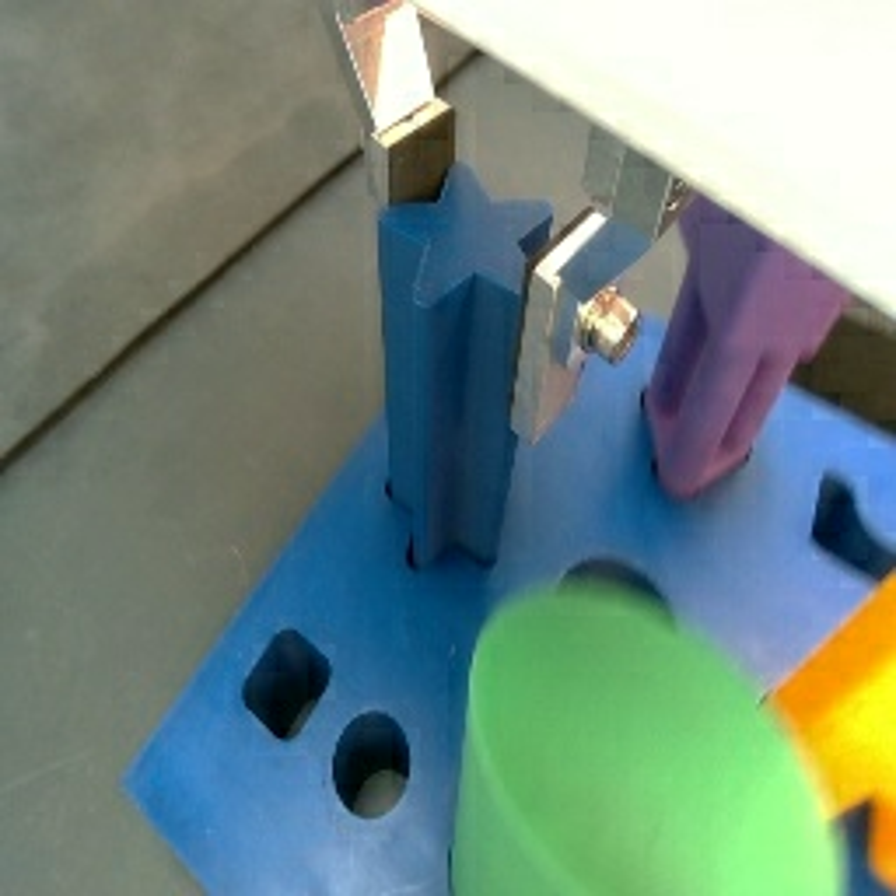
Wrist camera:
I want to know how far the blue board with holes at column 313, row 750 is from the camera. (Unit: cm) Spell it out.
sixteen centimetres
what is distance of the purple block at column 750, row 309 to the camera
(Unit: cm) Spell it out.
fourteen centimetres
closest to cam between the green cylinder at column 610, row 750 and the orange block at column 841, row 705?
the green cylinder
